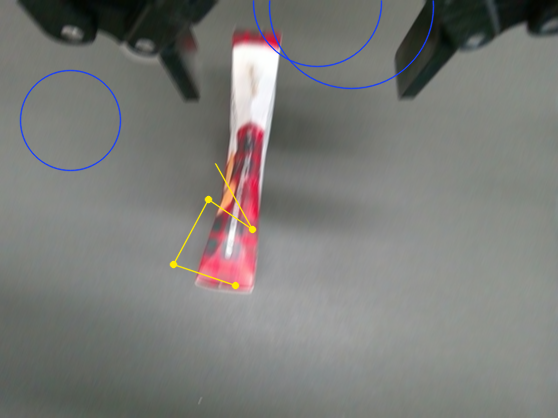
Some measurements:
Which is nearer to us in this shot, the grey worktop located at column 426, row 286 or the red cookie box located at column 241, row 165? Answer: The red cookie box.
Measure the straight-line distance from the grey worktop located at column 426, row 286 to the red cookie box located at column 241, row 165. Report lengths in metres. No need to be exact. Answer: 0.23m.
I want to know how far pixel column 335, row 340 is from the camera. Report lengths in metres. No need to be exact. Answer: 0.33m.
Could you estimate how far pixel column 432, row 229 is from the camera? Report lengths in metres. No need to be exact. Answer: 0.36m.
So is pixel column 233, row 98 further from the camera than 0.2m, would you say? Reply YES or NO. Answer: YES.
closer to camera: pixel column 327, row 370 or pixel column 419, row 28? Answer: Pixel column 419, row 28.
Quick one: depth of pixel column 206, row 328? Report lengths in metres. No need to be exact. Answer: 0.33m.
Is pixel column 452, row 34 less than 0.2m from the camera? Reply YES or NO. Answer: YES.
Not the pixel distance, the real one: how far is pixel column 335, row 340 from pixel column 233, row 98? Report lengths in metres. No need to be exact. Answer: 0.25m.
